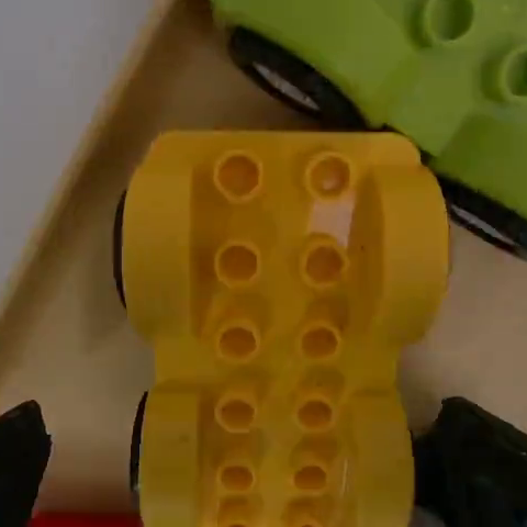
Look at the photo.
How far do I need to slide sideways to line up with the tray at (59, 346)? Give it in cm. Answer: 4.7 cm left.
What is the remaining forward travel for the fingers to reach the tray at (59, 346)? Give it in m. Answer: 0.019 m.
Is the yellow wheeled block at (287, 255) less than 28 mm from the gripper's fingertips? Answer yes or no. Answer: No.
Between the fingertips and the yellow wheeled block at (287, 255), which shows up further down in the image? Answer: The fingertips.
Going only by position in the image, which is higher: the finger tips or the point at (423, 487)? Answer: The finger tips.
